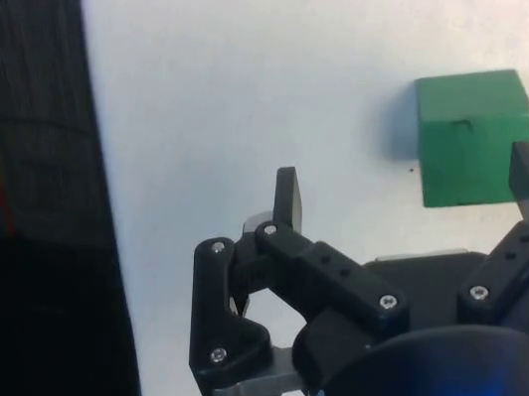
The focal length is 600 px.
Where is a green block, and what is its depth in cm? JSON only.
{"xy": [473, 114], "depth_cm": 27.5}
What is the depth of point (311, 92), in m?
0.322
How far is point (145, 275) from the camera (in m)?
0.415
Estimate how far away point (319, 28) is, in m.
0.301
